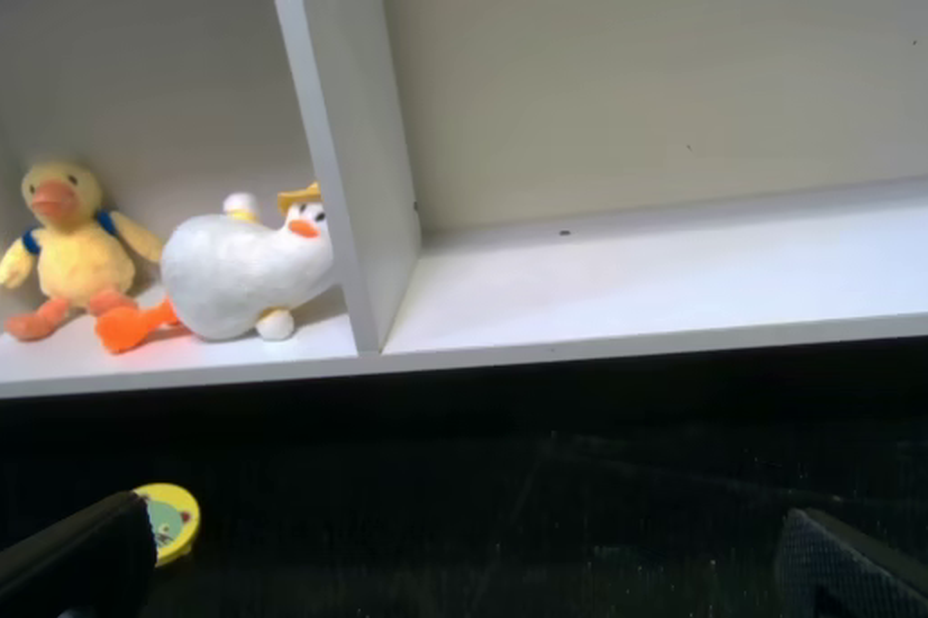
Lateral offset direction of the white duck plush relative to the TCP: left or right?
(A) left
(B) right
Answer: A
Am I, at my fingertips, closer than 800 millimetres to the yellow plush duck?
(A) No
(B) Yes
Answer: B
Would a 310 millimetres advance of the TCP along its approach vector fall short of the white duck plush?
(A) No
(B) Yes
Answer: A
